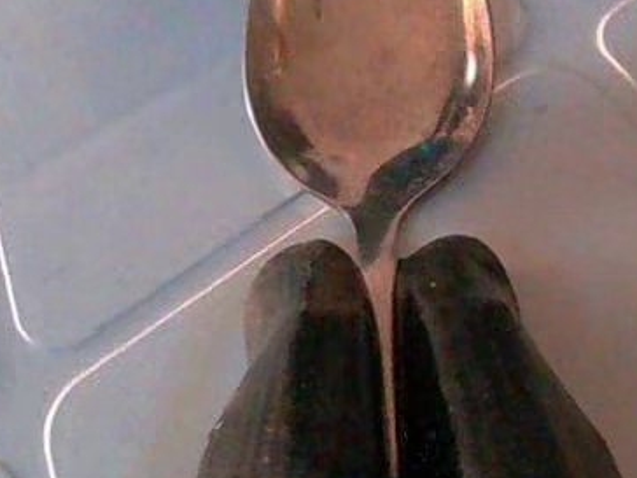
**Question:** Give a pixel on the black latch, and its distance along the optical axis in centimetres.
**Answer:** no black latch in view

